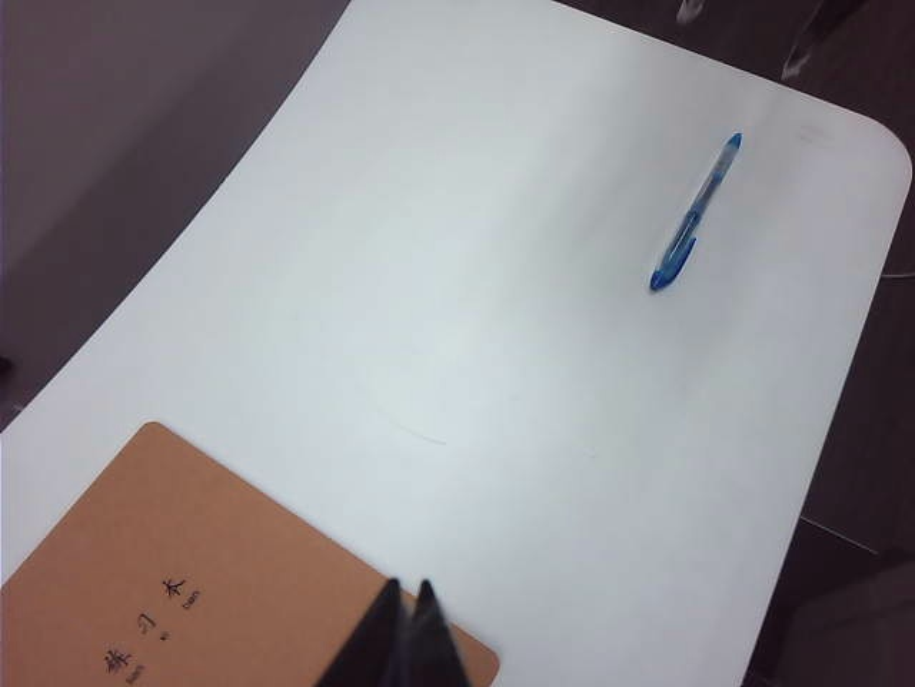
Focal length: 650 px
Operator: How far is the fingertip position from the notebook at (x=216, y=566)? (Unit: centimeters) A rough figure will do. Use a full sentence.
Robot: From the end effector fingertips to the notebook at (x=216, y=566) it is 31 centimeters.
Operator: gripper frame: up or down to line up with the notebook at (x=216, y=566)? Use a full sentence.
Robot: For pointing at the notebook at (x=216, y=566), the required vertical shift in gripper coordinates is down.
